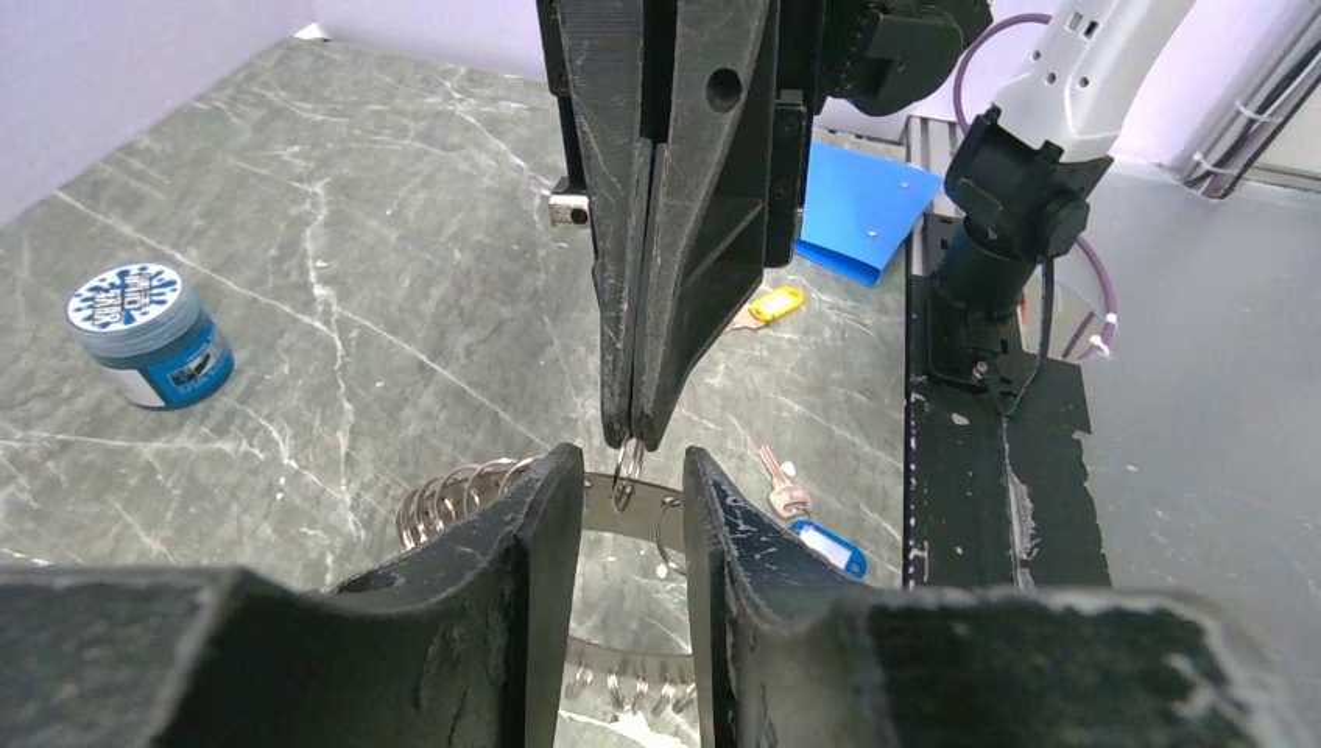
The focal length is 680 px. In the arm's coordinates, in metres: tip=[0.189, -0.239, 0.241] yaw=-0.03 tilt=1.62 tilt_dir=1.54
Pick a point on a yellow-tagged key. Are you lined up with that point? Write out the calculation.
Yellow-tagged key: at (773, 304)
Going straight down, the gripper lands at: (631, 457)
Error right in the picture ≈ 0.100 m
Error up in the picture ≈ 0.302 m
Picture right, in the arm's axes = (cos(yaw), sin(yaw)) = (cos(-0.03), sin(-0.03)) = (1.000, -0.030)
Picture up, in the arm's axes = (-sin(yaw), cos(yaw)) = (0.030, 1.000)
Move = error right * picture right + error up * picture up = 0.100 * (1.000, -0.030) + 0.302 * (0.030, 1.000) = (0.109, 0.299) m
Goal = tip + move = (0.189, -0.239) + (0.109, 0.299) = (0.298, 0.060) m
Distance to move = sqrt(0.109^2 + 0.299^2) = 0.318 m
Lined up (within 0.02 m)? 0.318 >= 0.02, so no
